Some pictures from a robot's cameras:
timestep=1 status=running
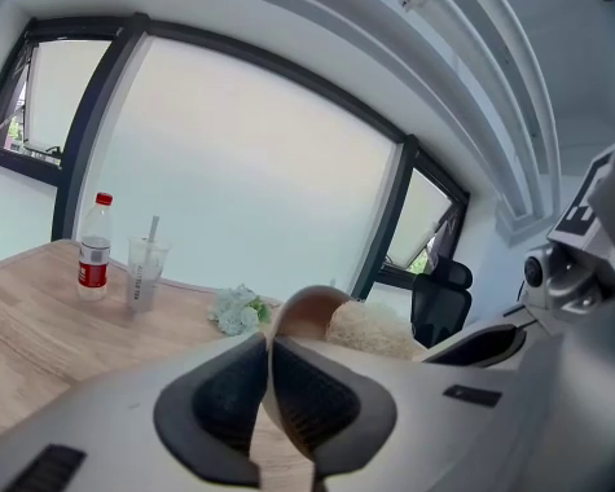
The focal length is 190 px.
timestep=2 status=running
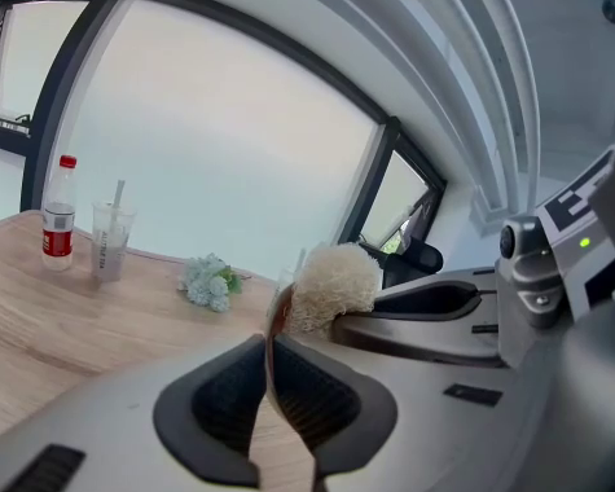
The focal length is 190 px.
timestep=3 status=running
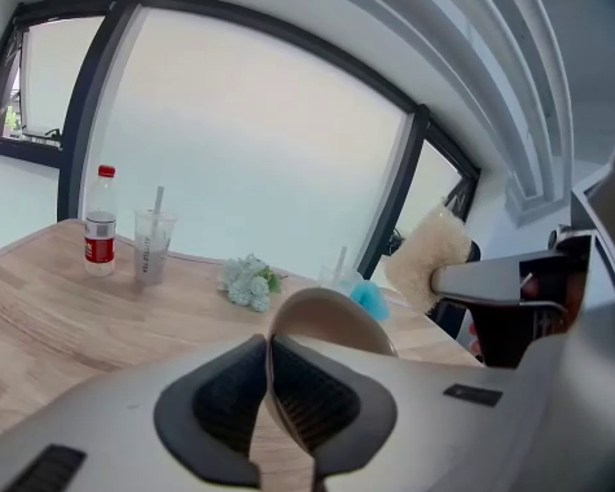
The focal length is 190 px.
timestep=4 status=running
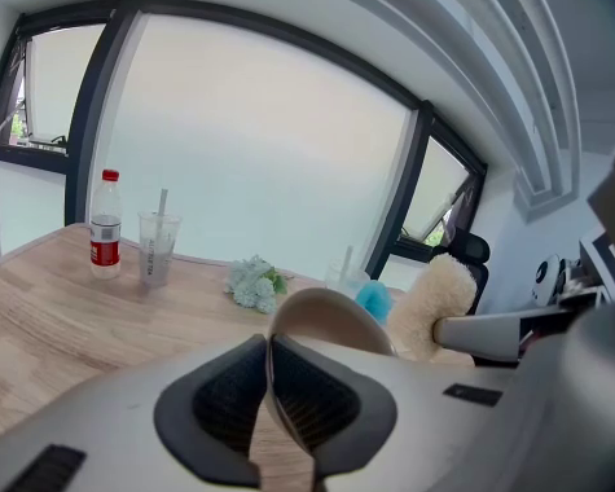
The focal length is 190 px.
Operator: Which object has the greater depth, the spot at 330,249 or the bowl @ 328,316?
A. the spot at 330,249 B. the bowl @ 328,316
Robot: A
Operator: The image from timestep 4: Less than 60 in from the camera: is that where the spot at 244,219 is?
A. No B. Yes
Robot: B
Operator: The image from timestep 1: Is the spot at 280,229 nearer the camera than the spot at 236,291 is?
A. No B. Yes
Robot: A
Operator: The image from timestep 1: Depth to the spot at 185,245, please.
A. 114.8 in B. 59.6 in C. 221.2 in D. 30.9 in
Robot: D
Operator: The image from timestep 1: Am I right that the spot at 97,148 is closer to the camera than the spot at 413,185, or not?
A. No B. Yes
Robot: B
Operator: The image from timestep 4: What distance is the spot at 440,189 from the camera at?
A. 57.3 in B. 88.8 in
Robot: A
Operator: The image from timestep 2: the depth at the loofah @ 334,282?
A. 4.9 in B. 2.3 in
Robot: A
